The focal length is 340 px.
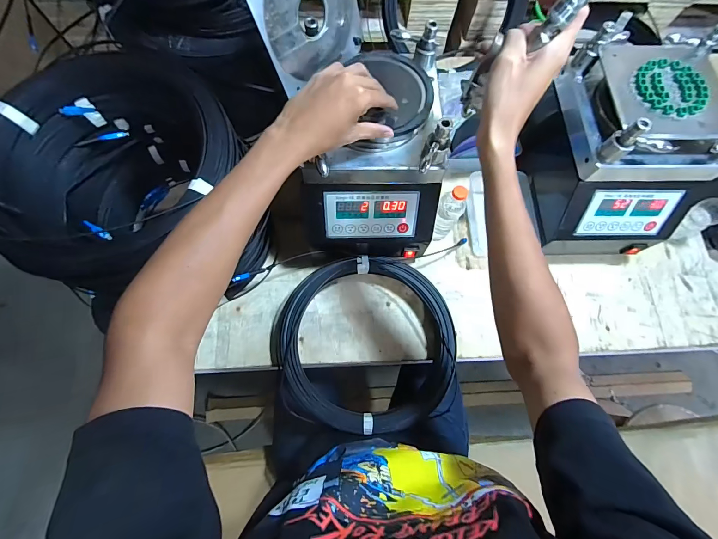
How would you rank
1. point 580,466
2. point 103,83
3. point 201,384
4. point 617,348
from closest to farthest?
point 580,466
point 103,83
point 617,348
point 201,384

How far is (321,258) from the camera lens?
652 millimetres

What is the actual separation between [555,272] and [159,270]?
27.87 inches

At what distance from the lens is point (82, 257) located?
407mm

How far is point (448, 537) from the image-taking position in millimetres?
253

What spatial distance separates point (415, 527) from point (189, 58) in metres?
0.715

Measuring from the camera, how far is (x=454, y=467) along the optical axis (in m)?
0.422

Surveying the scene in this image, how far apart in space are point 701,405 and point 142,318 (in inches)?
76.29

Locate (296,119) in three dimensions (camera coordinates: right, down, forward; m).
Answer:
(-0.071, -0.172, 0.385)

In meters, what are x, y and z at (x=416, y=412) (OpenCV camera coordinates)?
(0.100, 0.247, 0.581)

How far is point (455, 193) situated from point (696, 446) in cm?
76.8

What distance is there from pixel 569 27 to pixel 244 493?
85.7 cm

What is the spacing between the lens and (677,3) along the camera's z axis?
32.86 inches

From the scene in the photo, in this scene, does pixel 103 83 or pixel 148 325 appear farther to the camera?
pixel 103 83

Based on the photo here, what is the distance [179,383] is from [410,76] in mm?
486

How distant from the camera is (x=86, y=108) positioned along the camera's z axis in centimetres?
48.1

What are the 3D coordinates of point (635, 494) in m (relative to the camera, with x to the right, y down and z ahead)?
(0.203, 0.164, 0.245)

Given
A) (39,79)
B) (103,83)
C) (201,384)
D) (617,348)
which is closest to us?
(39,79)

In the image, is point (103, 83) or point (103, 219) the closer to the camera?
point (103, 83)

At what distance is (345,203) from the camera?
1.766 ft

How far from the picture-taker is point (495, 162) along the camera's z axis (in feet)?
1.156

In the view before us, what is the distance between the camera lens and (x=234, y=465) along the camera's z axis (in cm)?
67.8
